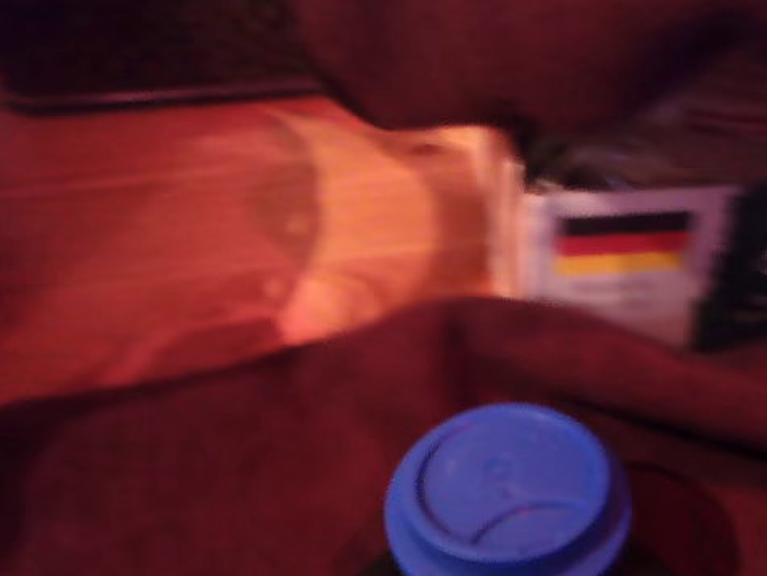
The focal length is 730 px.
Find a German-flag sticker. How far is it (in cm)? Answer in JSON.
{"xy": [646, 241], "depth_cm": 14.3}
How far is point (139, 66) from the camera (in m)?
0.24
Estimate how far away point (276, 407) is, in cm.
15.4
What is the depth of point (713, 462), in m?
0.15
